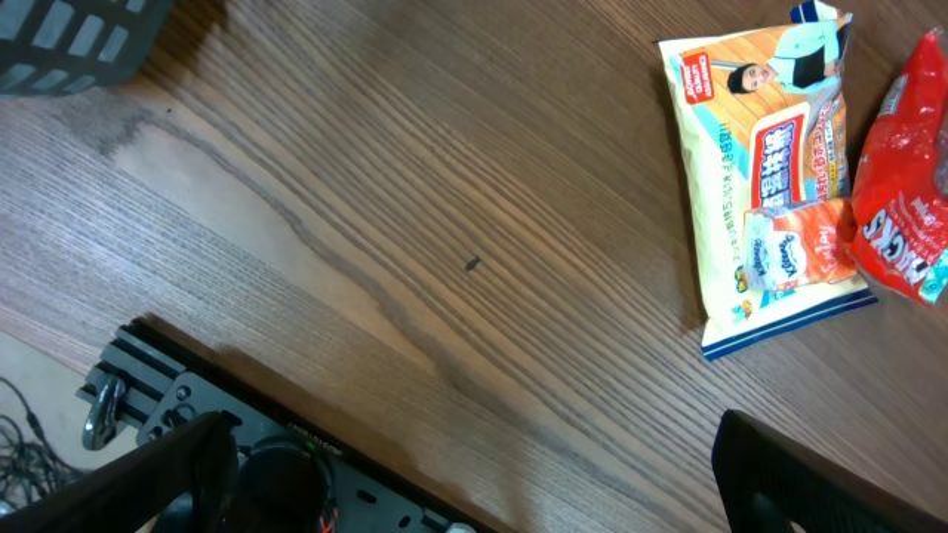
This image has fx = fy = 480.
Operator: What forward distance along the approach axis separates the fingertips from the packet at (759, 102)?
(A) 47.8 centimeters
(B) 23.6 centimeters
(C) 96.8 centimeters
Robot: B
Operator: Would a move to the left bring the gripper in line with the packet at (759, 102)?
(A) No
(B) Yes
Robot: A
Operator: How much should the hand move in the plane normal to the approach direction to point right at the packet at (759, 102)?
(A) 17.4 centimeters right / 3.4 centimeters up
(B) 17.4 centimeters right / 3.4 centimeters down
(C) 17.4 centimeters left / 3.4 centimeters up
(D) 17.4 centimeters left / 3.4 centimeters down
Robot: A
